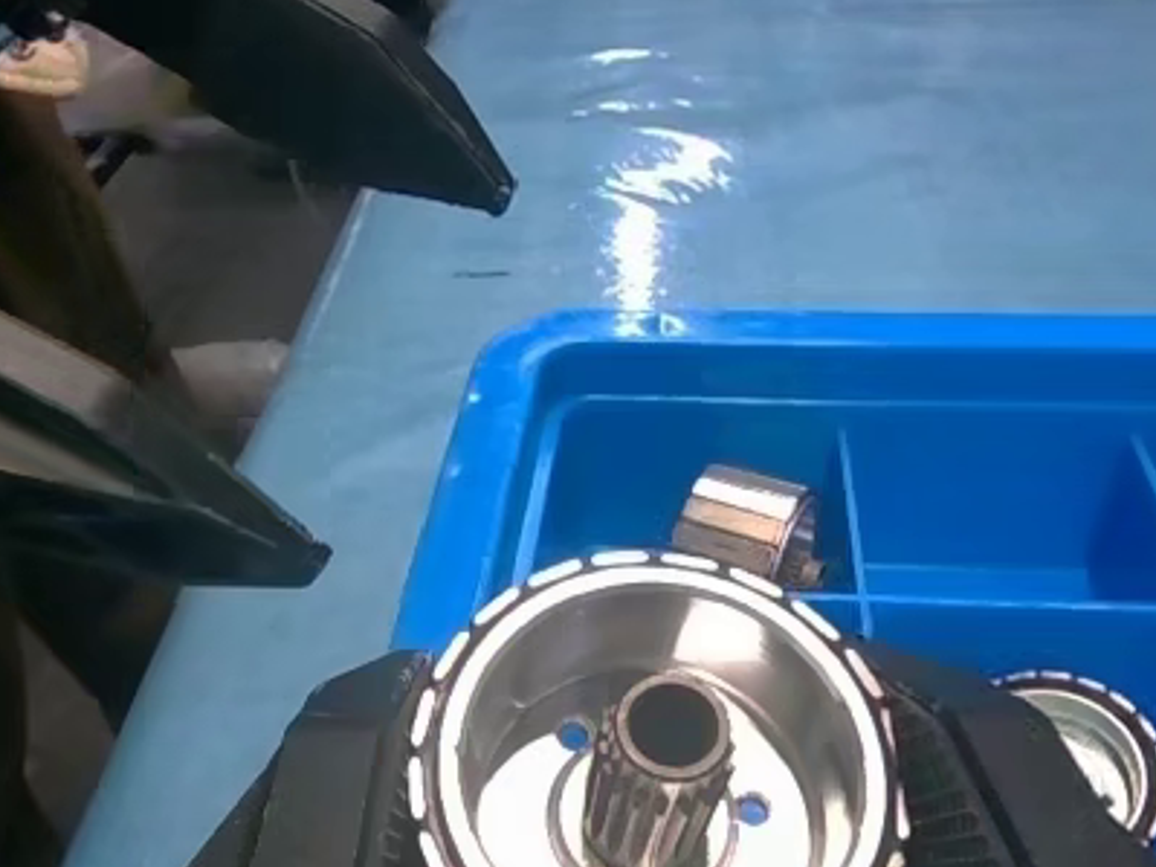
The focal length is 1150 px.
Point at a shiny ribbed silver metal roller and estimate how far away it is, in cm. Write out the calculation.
Location: (653, 790)
Edges: (426, 863), (891, 750)
Span in the image = sqrt((891 - 426)^2 + (863 - 750)^2) = 479 px
Actual span ≈ 3.4 cm
Distance from the camera = focal length * actual span / span in the image = 1150 * 3.4 / 479 = 8.2 cm
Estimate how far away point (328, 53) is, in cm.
15.9
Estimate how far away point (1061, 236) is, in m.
0.40
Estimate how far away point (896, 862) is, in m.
0.08
